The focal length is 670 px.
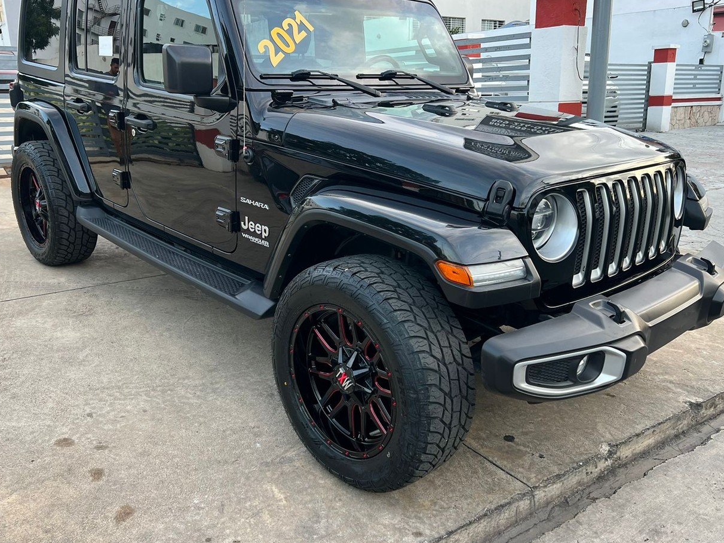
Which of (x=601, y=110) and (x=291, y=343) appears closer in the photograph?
(x=291, y=343)

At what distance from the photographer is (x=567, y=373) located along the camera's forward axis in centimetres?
204

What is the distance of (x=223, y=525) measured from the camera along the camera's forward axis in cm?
218

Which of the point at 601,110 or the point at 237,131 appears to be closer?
the point at 237,131

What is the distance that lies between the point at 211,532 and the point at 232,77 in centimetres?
185

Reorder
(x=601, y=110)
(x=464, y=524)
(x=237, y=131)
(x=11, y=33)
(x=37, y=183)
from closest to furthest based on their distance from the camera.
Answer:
(x=464, y=524), (x=237, y=131), (x=37, y=183), (x=601, y=110), (x=11, y=33)

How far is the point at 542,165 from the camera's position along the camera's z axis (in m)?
2.20

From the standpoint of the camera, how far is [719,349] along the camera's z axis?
3521mm

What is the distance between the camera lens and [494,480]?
2.43 metres

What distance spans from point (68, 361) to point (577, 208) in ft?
8.31

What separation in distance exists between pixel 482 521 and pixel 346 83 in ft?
6.30

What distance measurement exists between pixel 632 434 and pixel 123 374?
7.57 feet

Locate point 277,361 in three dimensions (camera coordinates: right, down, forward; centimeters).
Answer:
(-32, 34, 252)

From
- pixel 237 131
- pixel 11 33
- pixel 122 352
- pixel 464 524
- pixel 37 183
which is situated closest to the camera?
pixel 464 524

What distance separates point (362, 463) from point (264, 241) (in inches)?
42.5

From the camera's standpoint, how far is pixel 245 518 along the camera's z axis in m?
2.21

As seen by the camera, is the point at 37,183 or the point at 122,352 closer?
the point at 122,352

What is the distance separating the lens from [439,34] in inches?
146

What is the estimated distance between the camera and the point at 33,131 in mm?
4736

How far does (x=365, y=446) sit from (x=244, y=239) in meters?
1.16

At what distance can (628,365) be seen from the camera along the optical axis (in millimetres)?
2063

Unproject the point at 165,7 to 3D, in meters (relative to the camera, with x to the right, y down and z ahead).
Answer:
(-0.96, -1.29, 3.30)

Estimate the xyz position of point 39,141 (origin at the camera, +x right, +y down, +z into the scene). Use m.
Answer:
(-2.17, -0.87, 4.52)
